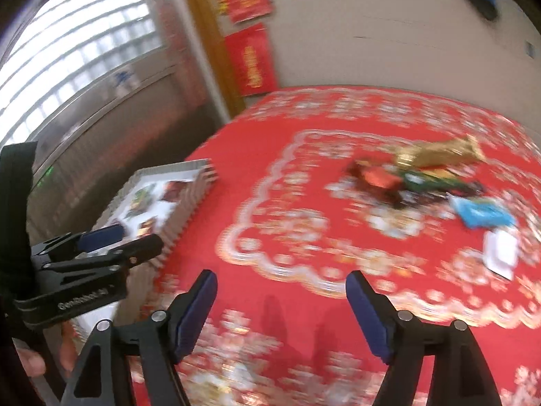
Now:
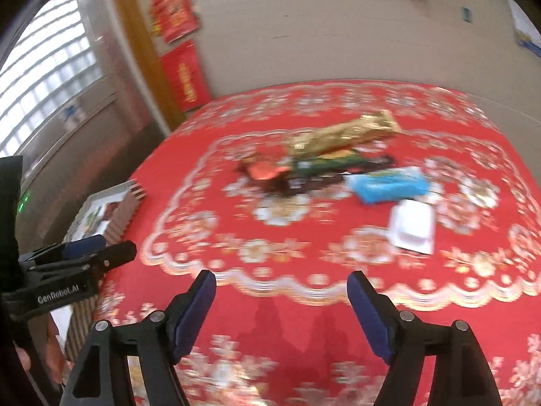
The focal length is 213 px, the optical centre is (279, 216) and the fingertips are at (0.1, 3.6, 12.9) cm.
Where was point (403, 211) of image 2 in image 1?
[497, 239]
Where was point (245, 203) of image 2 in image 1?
[355, 208]
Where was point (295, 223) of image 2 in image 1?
[411, 238]
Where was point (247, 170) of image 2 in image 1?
[360, 173]
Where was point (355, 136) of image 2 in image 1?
[451, 158]
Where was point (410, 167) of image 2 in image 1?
[493, 196]
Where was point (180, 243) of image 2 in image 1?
[278, 243]
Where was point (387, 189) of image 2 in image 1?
[487, 216]
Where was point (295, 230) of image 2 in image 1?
[412, 245]
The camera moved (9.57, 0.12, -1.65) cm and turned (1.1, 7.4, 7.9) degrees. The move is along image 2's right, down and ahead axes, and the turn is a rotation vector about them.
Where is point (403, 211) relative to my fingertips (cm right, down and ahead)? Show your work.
Match in image 1: (497, 239)
Lens distortion: too large to triangulate
Estimated depth ≈ 17.5 cm
Right of the camera ≈ 11.6 cm
Down from the camera ≈ -0.5 cm
From the fingertips = (right, down, depth) − fingertips = (11.6, -0.5, 17.5) − (0.1, 3.6, 12.9) = (11.5, -4.1, 4.6) cm
Between the fingers? no
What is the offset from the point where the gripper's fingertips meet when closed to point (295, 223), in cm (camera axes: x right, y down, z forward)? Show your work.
Match in image 1: (411, 238)
Lens distortion: too large to triangulate
Estimated depth ≈ 21.8 cm
Right of the camera = (x − centre x) × depth ÷ focal length = (295 − 279) × 21.8 ÷ 213 = 1.6 cm
Down from the camera = (y − centre y) × depth ÷ focal length = (223 − 216) × 21.8 ÷ 213 = 0.7 cm
From the fingertips = (right, down, depth) − fingertips = (1.6, 0.7, 21.8) − (0.1, 3.6, 12.9) = (1.5, -2.9, 8.9) cm
Between the fingers? no
